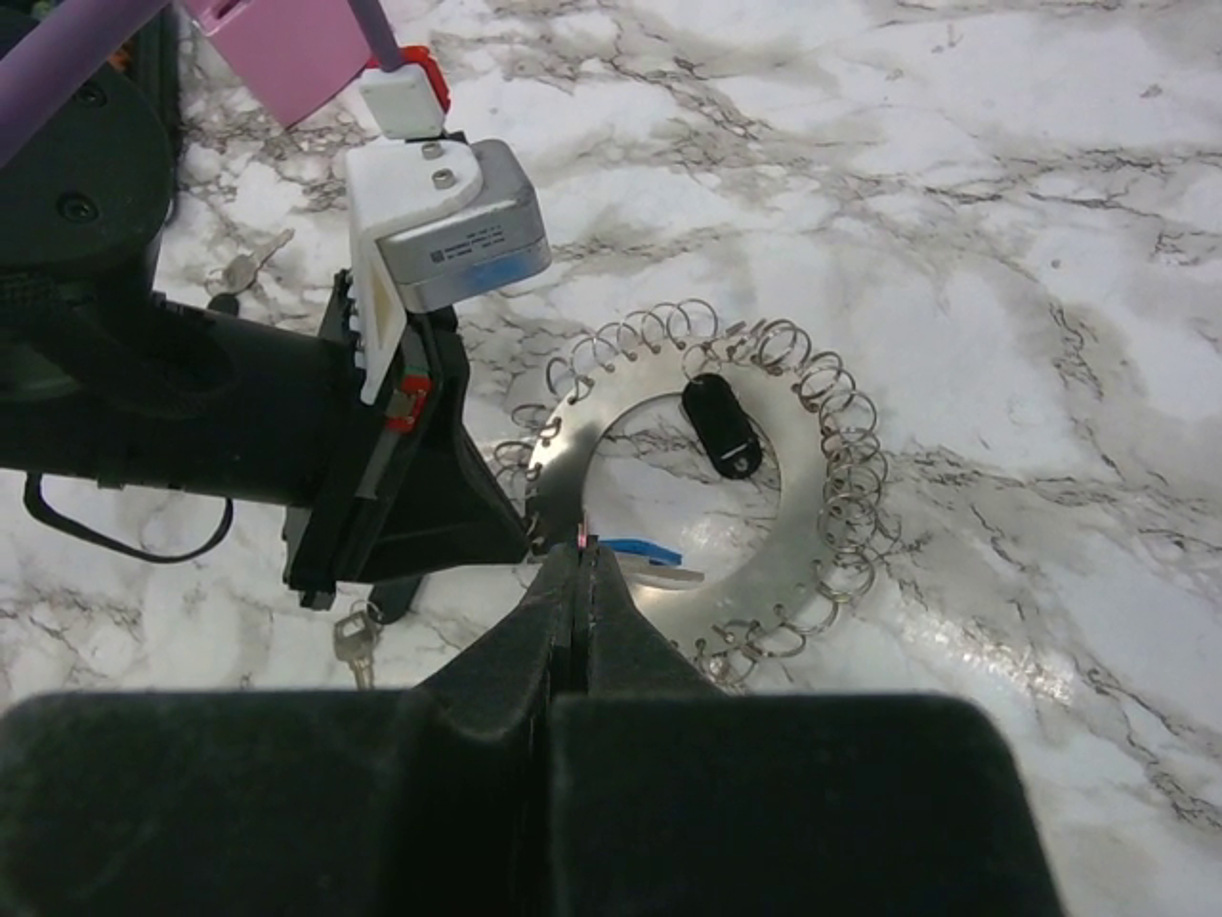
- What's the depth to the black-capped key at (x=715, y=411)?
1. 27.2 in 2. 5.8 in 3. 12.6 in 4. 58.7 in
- 3. 12.6 in
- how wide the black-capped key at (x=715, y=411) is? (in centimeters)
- 2.3 cm
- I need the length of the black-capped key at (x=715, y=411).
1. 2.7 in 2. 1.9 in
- 2. 1.9 in
